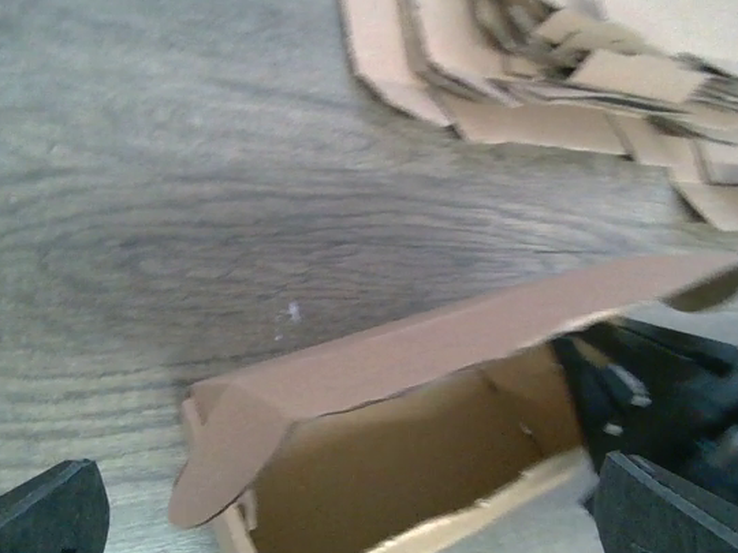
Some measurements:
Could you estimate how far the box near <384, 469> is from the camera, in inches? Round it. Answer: Approx. 11 inches.
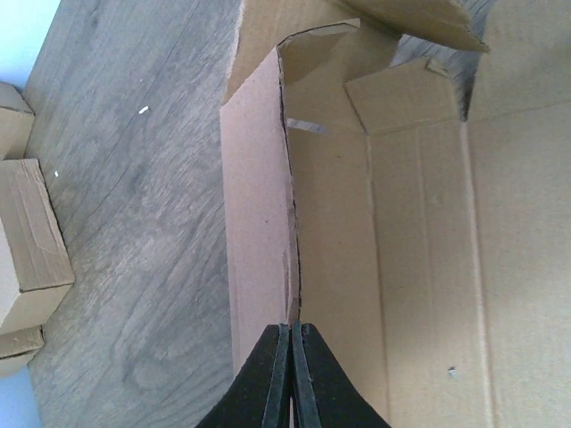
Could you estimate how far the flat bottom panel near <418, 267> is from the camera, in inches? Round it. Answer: Approx. 7 inches.
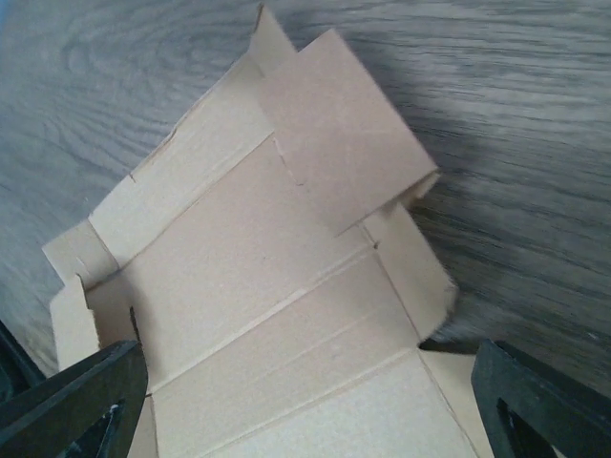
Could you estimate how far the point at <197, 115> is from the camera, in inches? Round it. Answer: Approx. 9 inches.
